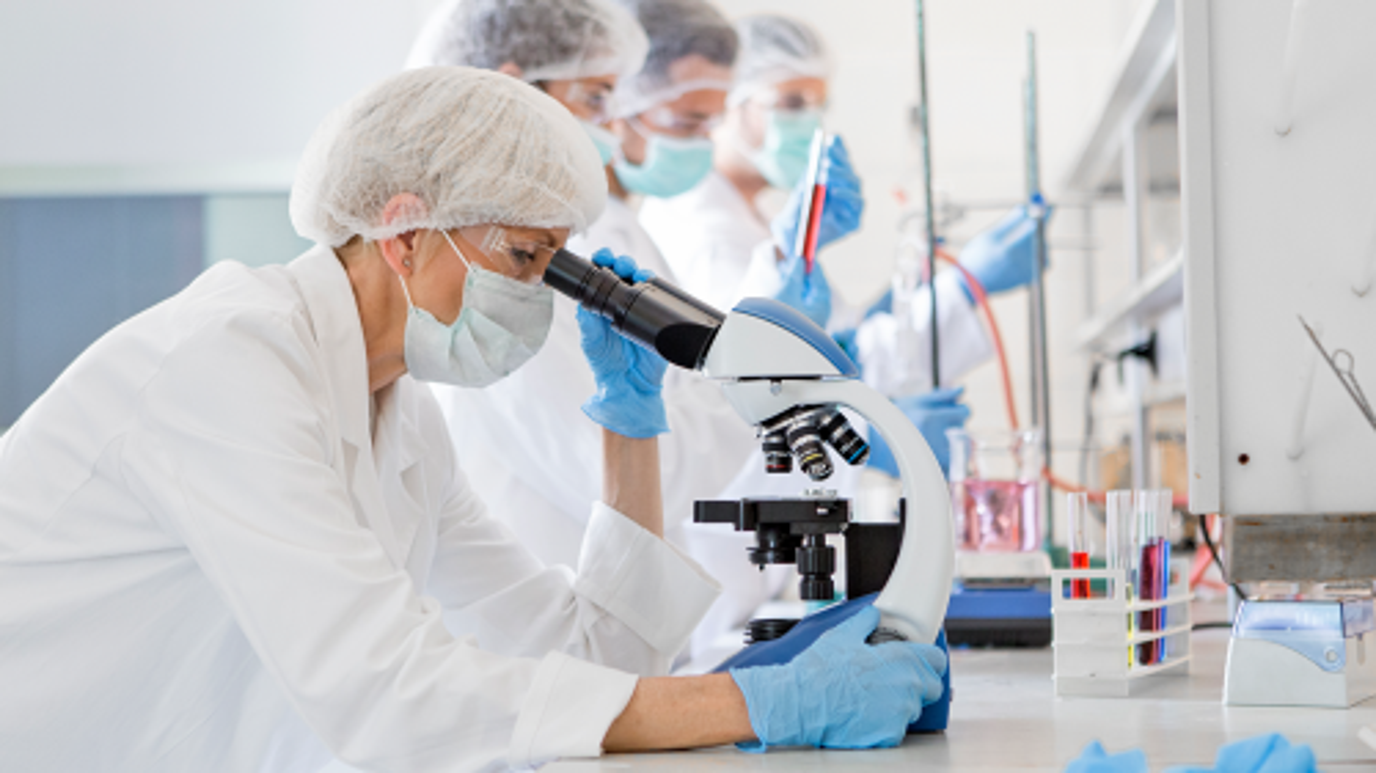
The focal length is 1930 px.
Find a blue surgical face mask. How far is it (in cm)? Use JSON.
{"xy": [480, 331], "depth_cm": 163.2}
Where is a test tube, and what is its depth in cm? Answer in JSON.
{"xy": [1124, 548], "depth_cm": 158.0}
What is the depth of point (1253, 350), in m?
1.461
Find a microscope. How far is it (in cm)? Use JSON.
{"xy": [799, 433], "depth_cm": 139.0}
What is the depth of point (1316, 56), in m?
1.461
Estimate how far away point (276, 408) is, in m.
1.419
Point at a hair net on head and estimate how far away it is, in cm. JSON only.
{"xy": [447, 158], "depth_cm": 157.7}
